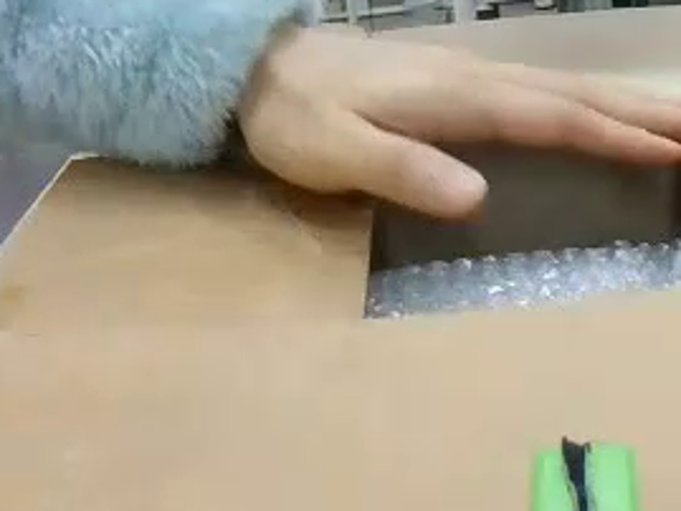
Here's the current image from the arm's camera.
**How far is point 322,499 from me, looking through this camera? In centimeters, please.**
Roughly 17.0 cm.

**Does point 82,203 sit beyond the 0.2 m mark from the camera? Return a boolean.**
True

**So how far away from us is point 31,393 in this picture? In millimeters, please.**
Depth: 214 mm.

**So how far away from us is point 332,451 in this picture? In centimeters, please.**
Looks like 18.1 cm.

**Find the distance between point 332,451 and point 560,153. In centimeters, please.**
approx 17.4 cm

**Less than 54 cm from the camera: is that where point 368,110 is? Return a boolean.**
True

